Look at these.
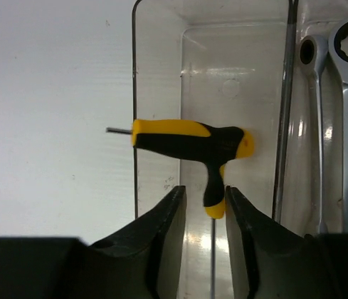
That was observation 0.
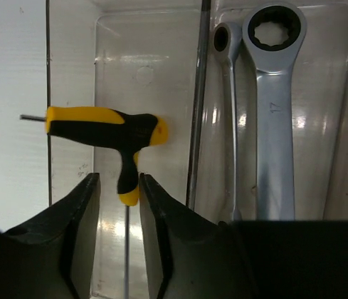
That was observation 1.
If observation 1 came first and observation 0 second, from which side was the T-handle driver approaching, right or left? left
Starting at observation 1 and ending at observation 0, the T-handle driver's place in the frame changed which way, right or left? right
